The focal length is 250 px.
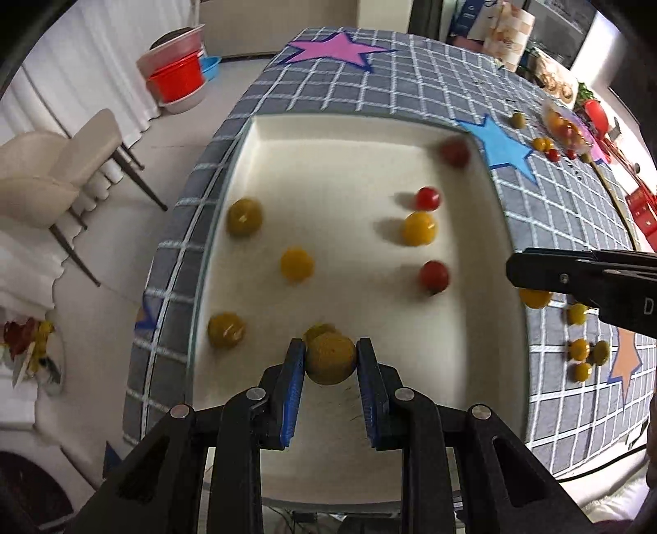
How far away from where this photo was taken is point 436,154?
216mm

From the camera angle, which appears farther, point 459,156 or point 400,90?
point 400,90

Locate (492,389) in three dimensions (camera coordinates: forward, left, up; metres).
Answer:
(0.146, -0.119, -0.080)

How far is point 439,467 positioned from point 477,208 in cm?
20.8

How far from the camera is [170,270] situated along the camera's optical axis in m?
0.177

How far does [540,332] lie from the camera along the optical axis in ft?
0.534

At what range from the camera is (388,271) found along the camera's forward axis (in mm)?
174

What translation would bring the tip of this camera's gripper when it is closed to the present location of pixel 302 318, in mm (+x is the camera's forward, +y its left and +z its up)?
(32, 18, 10)

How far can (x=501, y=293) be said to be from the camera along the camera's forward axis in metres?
0.158

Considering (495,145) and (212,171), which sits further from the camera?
(495,145)

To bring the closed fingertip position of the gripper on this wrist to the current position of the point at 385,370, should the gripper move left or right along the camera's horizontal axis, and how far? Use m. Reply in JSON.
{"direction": "right", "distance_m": 0.022}

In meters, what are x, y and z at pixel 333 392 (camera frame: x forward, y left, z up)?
(0.147, -0.001, -0.070)

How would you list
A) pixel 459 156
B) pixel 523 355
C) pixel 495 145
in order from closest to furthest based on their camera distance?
pixel 523 355
pixel 459 156
pixel 495 145

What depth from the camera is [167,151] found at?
96.2 cm

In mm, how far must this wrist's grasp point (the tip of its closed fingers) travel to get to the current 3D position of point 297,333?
36

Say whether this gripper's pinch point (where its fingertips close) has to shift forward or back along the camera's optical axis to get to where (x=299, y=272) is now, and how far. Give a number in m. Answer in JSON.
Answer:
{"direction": "forward", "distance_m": 0.030}

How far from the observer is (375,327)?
6.34 inches

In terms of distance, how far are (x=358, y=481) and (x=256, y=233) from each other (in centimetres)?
19.2

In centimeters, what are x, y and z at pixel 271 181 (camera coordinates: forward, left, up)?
(20.1, 5.1, 8.4)

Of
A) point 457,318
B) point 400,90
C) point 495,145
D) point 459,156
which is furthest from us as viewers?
point 400,90

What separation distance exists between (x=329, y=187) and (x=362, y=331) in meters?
0.117

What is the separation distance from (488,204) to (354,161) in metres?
0.122

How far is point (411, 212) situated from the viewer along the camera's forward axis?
19.1 centimetres

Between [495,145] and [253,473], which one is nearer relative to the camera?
[253,473]

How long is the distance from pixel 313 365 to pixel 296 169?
167mm

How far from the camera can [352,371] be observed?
111 millimetres

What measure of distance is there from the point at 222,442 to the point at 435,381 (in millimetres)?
140
